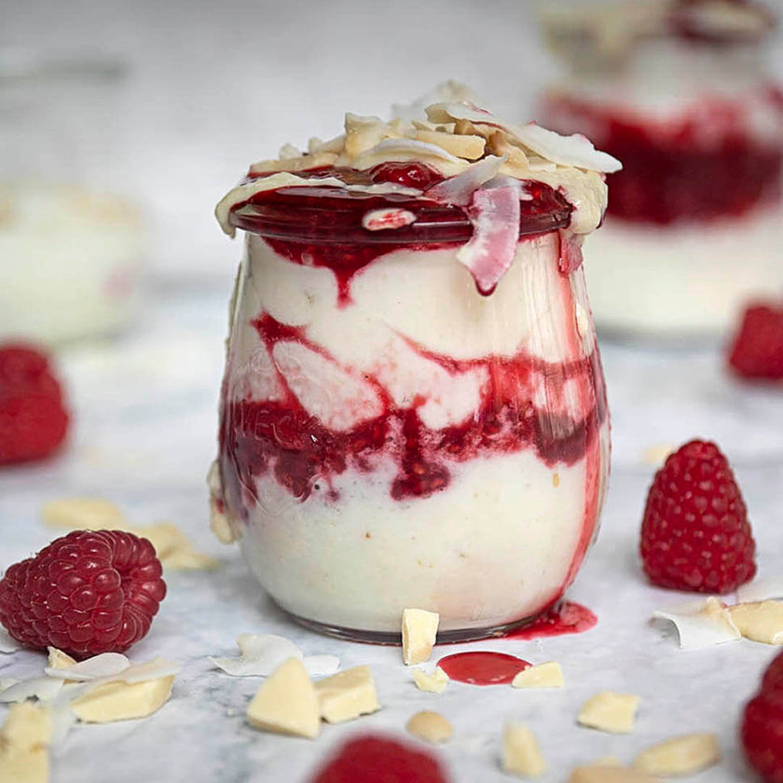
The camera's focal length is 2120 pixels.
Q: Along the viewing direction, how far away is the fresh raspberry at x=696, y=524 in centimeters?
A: 39.3 centimeters
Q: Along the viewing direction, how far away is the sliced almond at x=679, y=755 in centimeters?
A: 32.6 centimeters
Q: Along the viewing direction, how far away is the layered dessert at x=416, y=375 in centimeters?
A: 35.2 centimeters
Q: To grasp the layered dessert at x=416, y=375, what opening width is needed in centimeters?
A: 6.3 centimeters
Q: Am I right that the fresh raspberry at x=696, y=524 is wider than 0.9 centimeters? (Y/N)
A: Y
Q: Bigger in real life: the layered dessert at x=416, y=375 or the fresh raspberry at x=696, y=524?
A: the layered dessert
